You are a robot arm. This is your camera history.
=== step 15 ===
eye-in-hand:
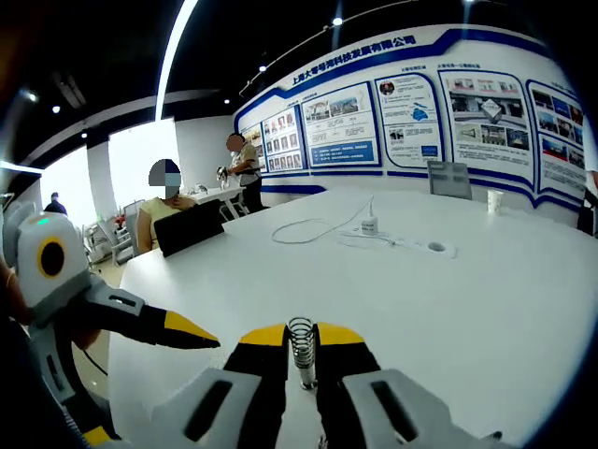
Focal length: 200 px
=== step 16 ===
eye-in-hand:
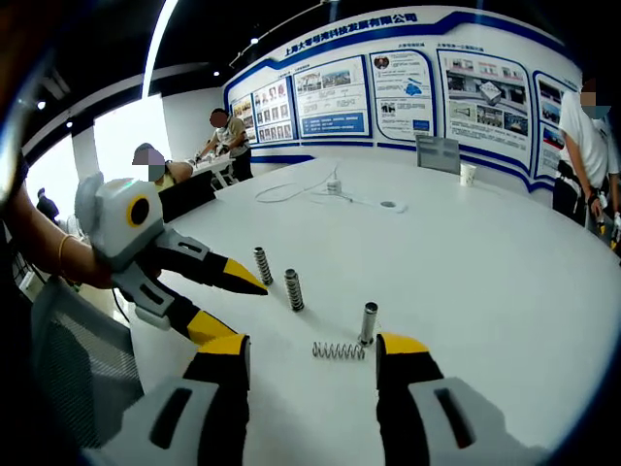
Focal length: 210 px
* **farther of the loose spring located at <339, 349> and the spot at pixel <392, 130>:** the spot at pixel <392, 130>
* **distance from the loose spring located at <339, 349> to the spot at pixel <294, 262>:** 0.6 ft
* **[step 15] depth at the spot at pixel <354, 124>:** 6.9 ft
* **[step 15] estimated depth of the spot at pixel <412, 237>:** 1.4 ft
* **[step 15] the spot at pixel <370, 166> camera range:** 7.2 ft
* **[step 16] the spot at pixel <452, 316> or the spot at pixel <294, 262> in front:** the spot at pixel <452, 316>
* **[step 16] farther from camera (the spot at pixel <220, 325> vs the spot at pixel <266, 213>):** the spot at pixel <266, 213>
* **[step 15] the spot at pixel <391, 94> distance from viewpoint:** 5.2 ft
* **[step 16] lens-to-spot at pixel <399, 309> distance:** 0.7 ft
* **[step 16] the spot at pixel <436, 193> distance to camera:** 1.8 ft
